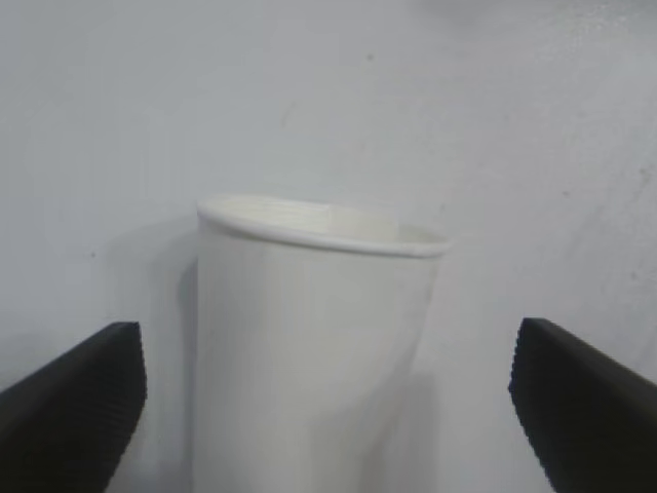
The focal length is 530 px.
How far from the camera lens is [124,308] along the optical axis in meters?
0.167

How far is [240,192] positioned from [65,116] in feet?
0.208

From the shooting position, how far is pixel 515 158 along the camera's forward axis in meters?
0.156

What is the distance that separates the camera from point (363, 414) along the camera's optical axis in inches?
6.11

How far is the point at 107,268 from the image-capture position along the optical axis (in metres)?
0.168

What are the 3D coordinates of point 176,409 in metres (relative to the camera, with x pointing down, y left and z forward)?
(0.054, 0.049, 0.163)

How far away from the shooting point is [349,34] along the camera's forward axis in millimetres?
164

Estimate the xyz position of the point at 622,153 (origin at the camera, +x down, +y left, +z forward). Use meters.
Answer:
(-0.023, -0.082, 0.153)

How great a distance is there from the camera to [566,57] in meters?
0.156

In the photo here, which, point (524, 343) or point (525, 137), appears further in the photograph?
point (525, 137)

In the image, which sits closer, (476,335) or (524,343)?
(524,343)

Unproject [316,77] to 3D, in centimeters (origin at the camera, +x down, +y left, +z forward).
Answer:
(-4.8, 0.6, 16.4)

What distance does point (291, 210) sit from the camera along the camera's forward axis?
16.3 cm

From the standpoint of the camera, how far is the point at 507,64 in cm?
15.8

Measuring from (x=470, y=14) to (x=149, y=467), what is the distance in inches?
6.64

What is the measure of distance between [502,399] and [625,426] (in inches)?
2.85

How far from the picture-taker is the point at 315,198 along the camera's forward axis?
16.2cm

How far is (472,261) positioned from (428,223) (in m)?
0.017

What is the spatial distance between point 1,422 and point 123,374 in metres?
0.034

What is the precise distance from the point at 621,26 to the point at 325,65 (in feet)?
0.285
